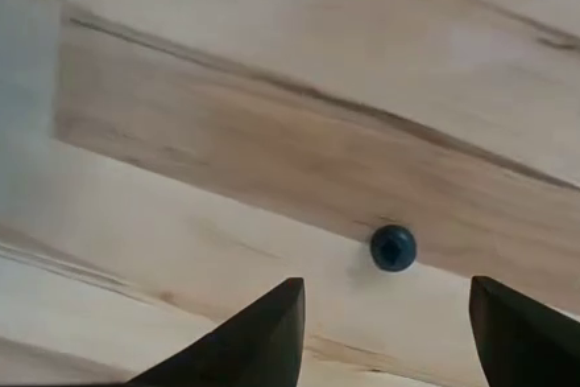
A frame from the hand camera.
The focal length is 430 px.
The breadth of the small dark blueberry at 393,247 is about 0.016m.
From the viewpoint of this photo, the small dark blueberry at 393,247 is 0.142m away.
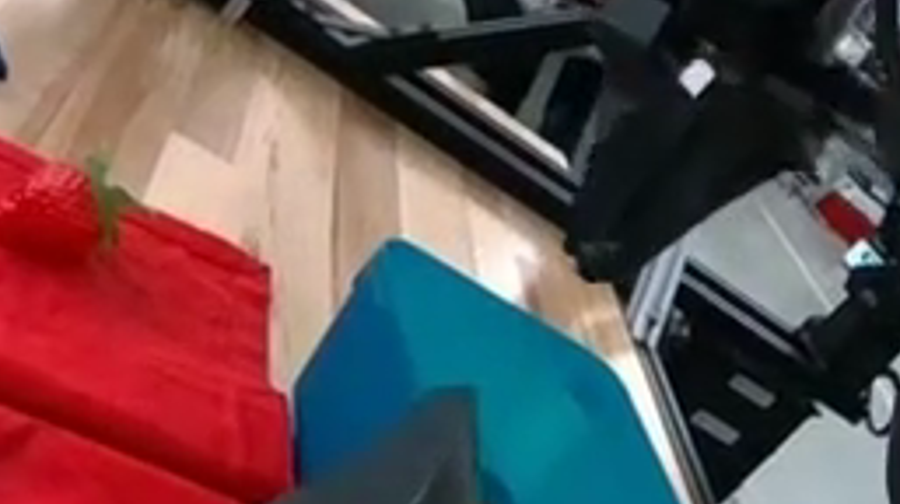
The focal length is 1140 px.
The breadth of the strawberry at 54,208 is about 0.037m.
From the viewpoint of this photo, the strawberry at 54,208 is 0.385m away.
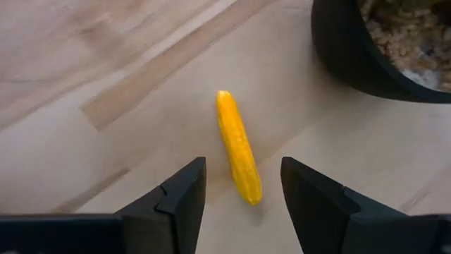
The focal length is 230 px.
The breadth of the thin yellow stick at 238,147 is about 0.014m.
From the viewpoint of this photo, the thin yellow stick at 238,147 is 0.128m away.
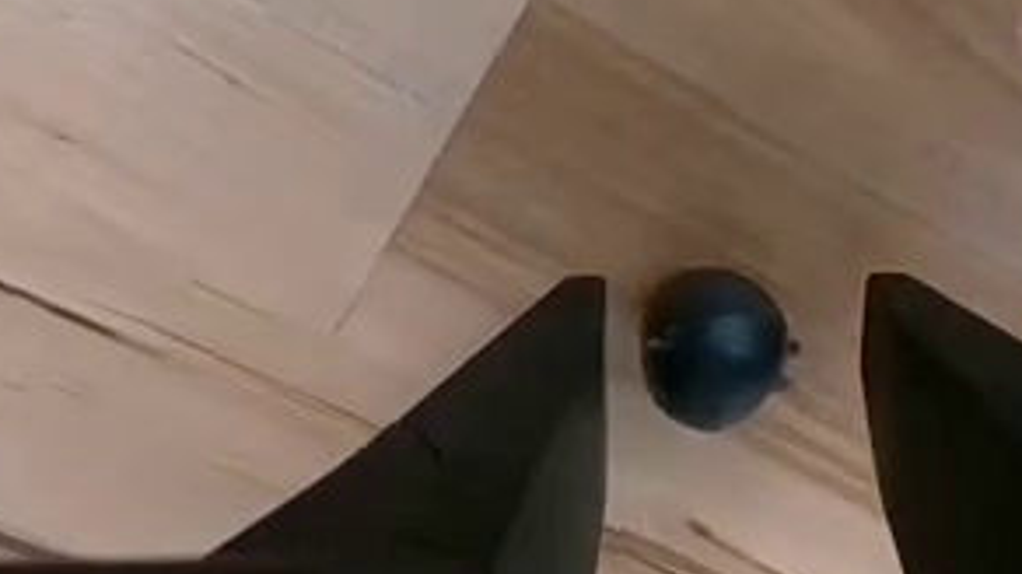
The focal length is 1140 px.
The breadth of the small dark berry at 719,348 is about 0.016m.
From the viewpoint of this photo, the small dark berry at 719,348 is 0.111m away.
